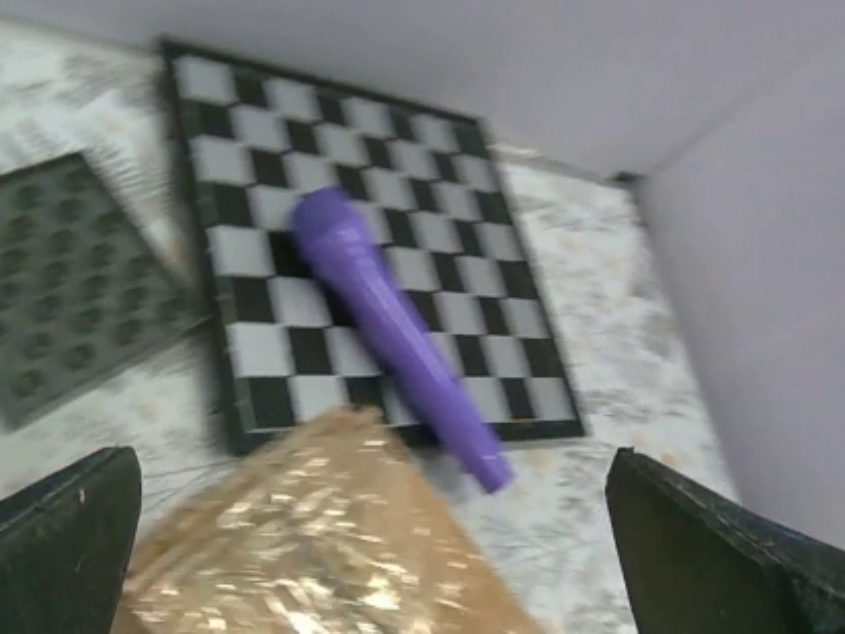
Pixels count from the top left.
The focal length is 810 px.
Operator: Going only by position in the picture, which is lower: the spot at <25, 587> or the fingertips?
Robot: The spot at <25, 587>.
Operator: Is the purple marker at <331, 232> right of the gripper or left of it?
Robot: Left.
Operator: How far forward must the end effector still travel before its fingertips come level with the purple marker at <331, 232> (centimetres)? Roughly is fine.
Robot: 32 centimetres.
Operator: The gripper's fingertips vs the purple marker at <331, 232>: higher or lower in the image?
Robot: Lower.
